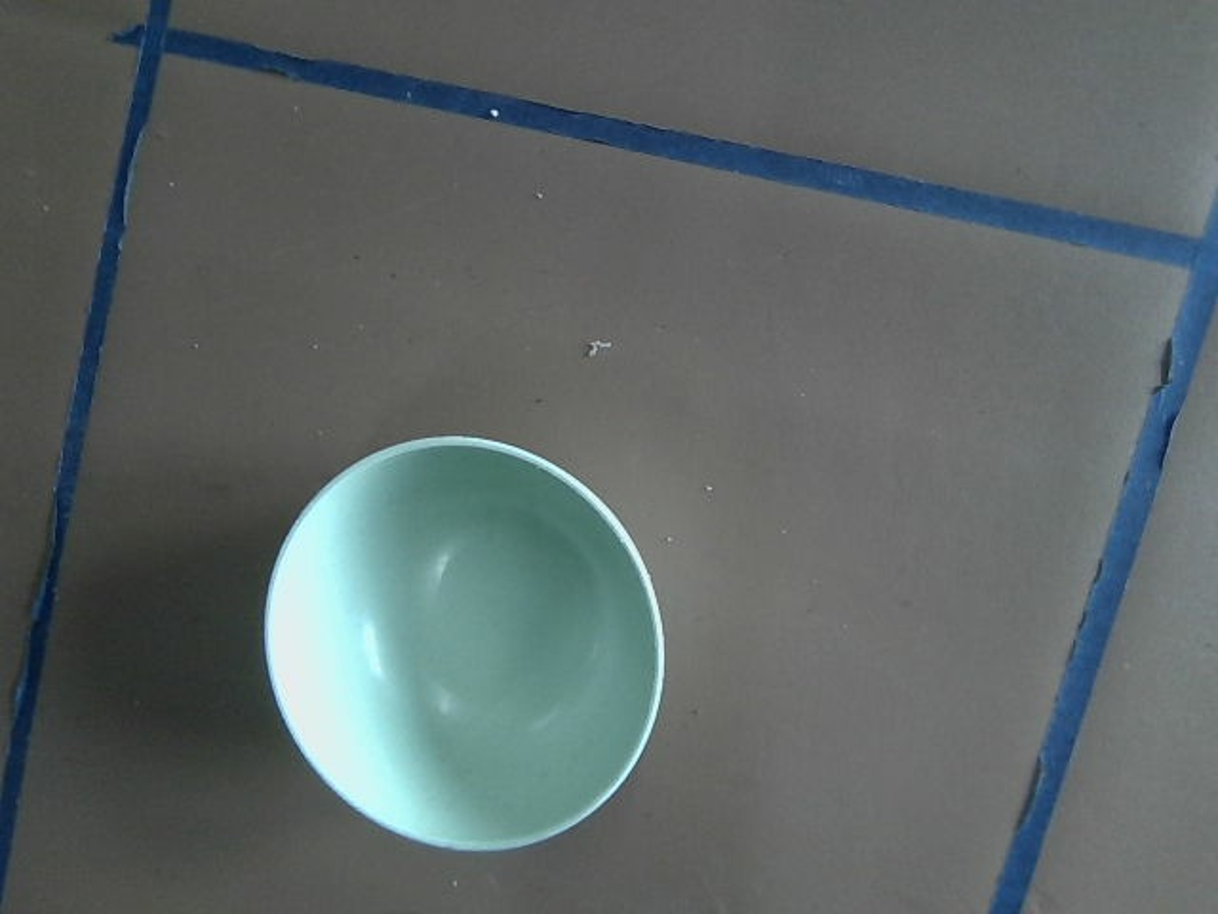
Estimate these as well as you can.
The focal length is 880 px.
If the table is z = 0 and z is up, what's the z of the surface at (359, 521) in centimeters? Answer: 3.9 centimeters.
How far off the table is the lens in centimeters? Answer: 32.0 centimeters.
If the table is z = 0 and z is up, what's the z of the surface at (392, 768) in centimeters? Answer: 3.7 centimeters.
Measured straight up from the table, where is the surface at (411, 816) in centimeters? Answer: 4.8 centimeters.
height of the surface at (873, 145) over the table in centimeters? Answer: 0.0 centimeters.
